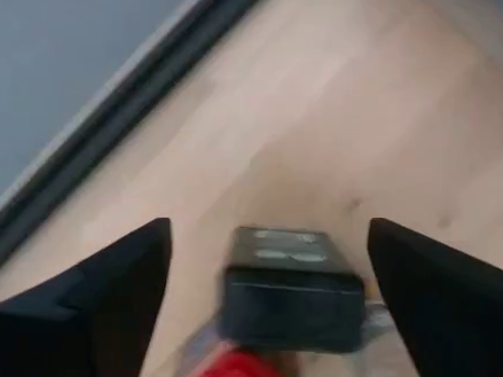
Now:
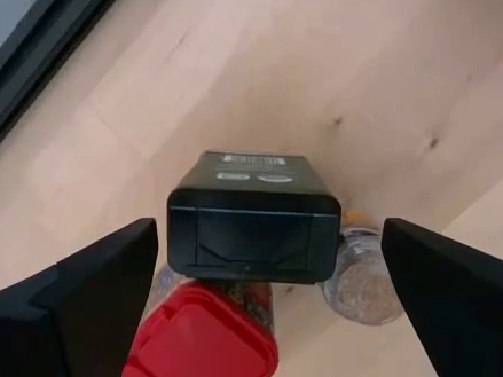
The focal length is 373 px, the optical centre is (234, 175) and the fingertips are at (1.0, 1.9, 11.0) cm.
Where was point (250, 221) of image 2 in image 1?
[287, 296]
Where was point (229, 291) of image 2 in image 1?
[262, 358]
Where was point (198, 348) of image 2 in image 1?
out of view
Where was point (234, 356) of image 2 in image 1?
out of view
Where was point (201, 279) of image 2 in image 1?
[243, 346]
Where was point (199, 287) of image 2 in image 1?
[240, 353]
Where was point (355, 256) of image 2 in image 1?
[377, 329]
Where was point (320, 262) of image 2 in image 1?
[348, 335]
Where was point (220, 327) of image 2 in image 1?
out of view
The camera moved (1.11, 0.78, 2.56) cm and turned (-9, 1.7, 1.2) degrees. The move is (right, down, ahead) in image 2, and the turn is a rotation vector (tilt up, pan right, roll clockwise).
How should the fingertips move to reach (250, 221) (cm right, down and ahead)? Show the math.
Same point in image 1: (287, 296)
Lens distortion: small
With the camera's turn undone = (287, 296) rotated by (9, -1.7, -1.2) degrees = (276, 233)
Parallax in x = 276 - 250 = 26 px
Pixels from centre = 276 - 234 = 42 px
Depth = (focal length · move right - pixels from centre · move ahead) / parallax = (373 · 1.11 - 42 · 2.56) / 26 = (414.03 - 107.52) / 26 = 306.51 / 26 = 11.8 cm
Right of the camera = (x - centre x) · depth / focal length = (250 - 234) · 11.8 / 373 = 0.5 cm
Down from the camera = (y - centre y) · depth / focal length = (221 - 175) · 11.8 / 373 = 1.5 cm
From the fingertips = (right, down, depth) - fingertips = (0.5, 1.5, 11.8) - (1.0, 1.9, 11.0) = (-0.5, -0.4, 0.8) cm
Between the fingers? maybe
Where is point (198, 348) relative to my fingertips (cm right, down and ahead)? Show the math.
Same point in image 1: out of view, so can't triangulate
Depth by eye ≈ 12.9 cm
Right of the camera = (x - centre x) · depth / focal length = (198 - 234) · 12.9 / 373 = -1.2 cm
Down from the camera = (y - centre y) · depth / focal length = (348 - 175) · 12.9 / 373 = 6.0 cm
From the fingertips = (right, down, depth) - fingertips = (-1.2, 6.0, 12.9) - (1.0, 1.9, 11.0) = (-2.2, 4.1, 1.9) cm
Between the fingers? no
